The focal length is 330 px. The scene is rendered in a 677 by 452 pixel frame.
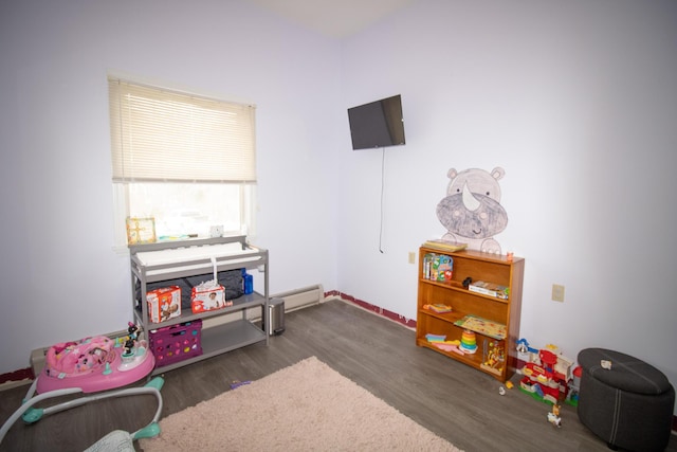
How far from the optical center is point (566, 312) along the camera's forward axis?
7.32 feet

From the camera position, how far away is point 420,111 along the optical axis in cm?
297

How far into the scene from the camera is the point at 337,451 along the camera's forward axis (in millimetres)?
1684

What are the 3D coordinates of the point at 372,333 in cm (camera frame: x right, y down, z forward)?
(32, 101, 305)

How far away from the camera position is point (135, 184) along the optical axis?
2611mm

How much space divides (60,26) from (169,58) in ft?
2.19

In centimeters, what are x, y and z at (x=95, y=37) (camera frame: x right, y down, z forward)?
(-172, -134, 231)

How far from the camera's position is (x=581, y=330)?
2180 millimetres

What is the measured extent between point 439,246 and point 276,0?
103 inches

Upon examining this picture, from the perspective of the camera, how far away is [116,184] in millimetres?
2482

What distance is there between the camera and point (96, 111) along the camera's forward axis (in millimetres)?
2354

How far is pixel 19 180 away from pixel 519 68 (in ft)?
11.5

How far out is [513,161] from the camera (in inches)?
94.7

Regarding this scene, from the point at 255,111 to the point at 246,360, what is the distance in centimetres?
224

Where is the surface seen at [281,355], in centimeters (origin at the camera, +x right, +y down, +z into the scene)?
(-46, 105, 265)

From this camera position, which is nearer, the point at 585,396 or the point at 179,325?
the point at 585,396

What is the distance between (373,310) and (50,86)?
329 centimetres

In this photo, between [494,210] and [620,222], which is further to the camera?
[494,210]

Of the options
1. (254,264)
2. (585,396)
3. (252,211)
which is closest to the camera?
(585,396)

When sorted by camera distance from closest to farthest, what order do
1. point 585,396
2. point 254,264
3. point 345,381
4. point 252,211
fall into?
point 585,396, point 345,381, point 254,264, point 252,211

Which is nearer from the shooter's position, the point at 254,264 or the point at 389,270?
the point at 254,264

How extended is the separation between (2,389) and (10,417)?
561mm

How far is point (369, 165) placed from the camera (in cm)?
349
